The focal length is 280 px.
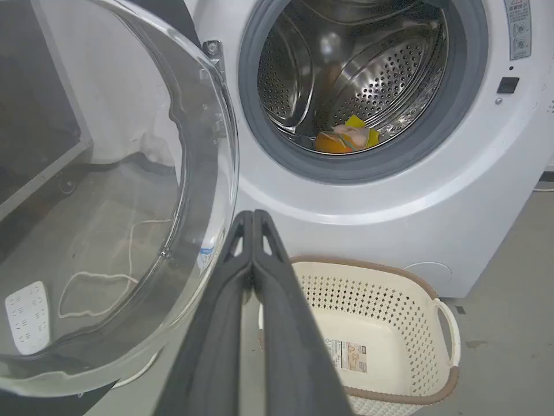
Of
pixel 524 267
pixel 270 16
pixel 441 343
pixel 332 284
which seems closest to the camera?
pixel 270 16

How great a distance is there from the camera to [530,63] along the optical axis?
0.37m

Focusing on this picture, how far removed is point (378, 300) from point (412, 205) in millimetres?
219

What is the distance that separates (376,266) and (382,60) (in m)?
0.50

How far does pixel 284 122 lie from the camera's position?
82.2 cm

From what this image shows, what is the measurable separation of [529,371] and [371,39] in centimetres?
77.9

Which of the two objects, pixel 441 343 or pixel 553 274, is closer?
pixel 441 343

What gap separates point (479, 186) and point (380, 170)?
15.6cm

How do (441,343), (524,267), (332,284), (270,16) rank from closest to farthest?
(270,16), (441,343), (332,284), (524,267)

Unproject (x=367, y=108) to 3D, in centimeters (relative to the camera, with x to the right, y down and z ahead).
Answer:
(24.4, -26.6, 76.7)

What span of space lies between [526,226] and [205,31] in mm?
1017

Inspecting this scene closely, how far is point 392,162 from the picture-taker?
47.4 centimetres

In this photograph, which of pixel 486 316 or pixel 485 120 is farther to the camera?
pixel 486 316

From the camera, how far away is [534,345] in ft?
1.92

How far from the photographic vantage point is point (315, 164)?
0.50m

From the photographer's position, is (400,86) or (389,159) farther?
(400,86)

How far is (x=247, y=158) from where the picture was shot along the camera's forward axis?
1.593 feet

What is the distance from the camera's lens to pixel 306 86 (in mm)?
766

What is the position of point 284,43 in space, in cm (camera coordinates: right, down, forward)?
(1.8, -41.4, 69.8)

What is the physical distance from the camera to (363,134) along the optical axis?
68.2cm

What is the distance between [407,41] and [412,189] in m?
0.39

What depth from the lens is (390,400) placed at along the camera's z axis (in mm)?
381

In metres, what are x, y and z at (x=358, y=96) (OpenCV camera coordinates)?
(0.219, -0.302, 0.768)
